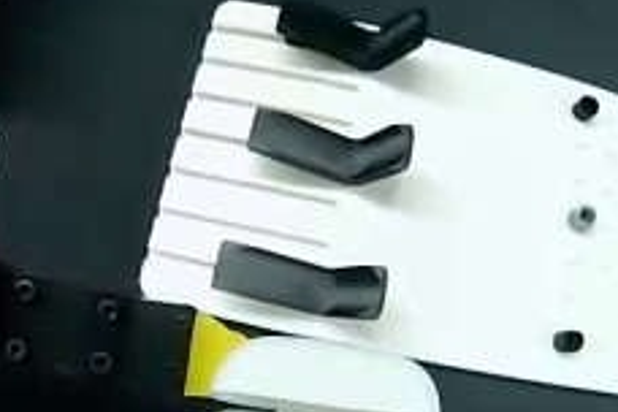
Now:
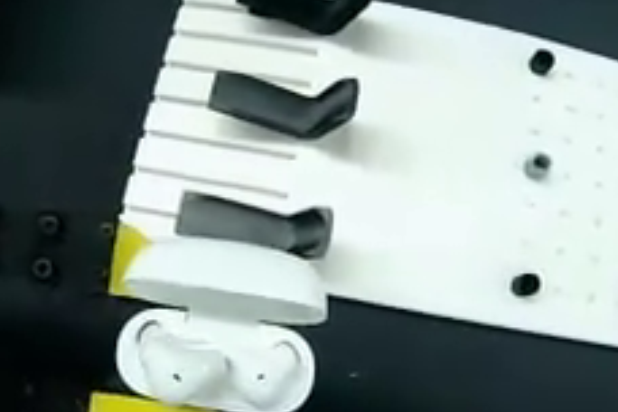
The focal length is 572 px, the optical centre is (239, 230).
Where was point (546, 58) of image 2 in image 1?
[590, 104]
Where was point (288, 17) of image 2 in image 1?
[329, 50]
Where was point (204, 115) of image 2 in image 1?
[240, 154]
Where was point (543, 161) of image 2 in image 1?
[588, 213]
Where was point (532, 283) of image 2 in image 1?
[575, 339]
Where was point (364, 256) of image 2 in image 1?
[412, 311]
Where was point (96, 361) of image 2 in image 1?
out of view
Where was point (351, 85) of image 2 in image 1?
[404, 132]
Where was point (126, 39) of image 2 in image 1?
[148, 64]
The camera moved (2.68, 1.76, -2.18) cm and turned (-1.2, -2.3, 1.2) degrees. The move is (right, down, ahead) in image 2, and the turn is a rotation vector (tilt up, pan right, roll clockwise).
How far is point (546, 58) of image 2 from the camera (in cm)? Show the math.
Same point in image 1: (590, 104)
Lens distortion: too large to triangulate
Depth by eye ≈ 26.0 cm
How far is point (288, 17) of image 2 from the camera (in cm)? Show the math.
Same point in image 1: (329, 50)
Lens distortion: too large to triangulate
Depth by eye ≈ 27.8 cm
